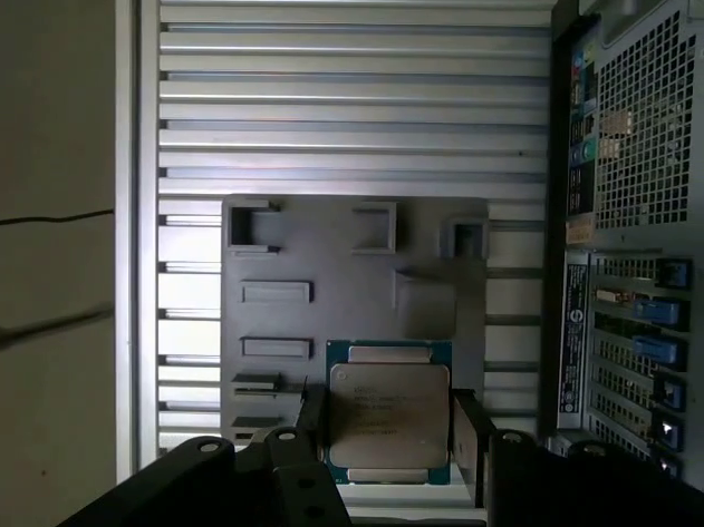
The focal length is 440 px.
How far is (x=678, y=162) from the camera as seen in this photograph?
0.223 metres

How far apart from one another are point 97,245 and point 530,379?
1164 mm

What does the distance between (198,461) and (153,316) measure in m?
0.307

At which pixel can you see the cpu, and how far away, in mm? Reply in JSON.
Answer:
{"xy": [389, 413], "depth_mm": 155}

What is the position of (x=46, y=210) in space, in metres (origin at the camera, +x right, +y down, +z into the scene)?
(-0.815, -0.143, 1.172)

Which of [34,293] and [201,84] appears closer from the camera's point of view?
[201,84]

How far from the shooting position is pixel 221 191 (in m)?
0.367

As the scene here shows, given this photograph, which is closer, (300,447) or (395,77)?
(300,447)

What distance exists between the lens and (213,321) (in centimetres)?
37.0

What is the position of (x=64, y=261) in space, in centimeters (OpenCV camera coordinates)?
(-77.0, -0.6, 117.5)

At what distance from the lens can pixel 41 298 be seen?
1178 millimetres

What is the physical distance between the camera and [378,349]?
16.2cm

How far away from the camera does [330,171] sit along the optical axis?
365 mm

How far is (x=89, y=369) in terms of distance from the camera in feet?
3.882

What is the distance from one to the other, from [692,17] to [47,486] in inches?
63.11

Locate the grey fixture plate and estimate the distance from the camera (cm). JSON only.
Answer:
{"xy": [354, 249], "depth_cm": 32.9}

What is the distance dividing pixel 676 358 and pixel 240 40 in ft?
1.229

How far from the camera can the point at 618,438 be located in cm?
30.0

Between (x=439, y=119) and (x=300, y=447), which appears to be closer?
(x=300, y=447)
